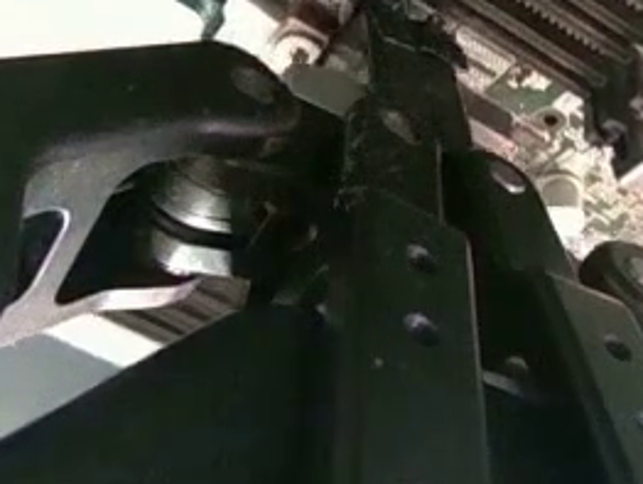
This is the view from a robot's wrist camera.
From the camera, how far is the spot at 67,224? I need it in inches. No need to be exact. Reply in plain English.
The camera is 4 inches from the spot at 67,224.
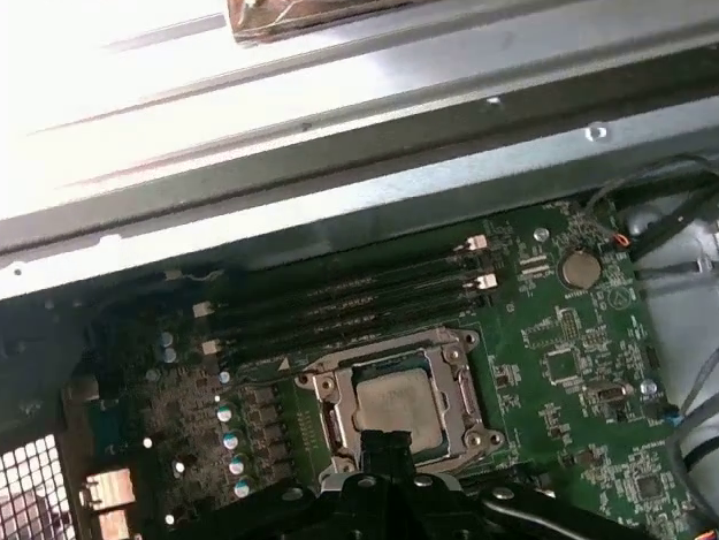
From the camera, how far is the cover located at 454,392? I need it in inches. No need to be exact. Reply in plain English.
The camera is 10 inches from the cover located at 454,392.
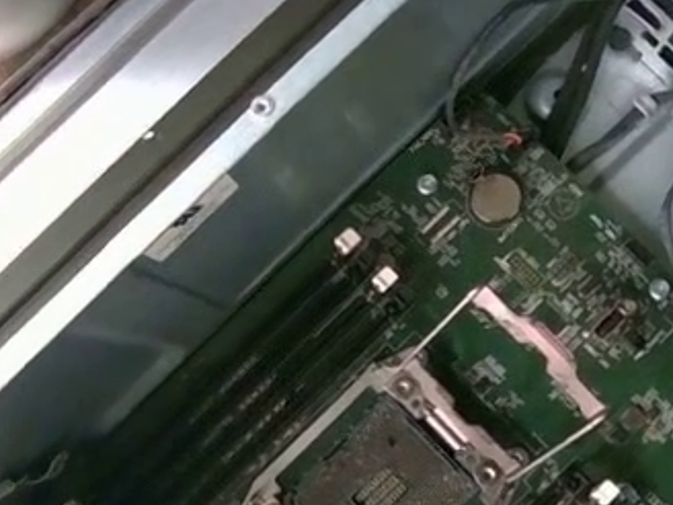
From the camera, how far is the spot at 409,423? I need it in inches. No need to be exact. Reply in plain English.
The camera is 12 inches from the spot at 409,423.
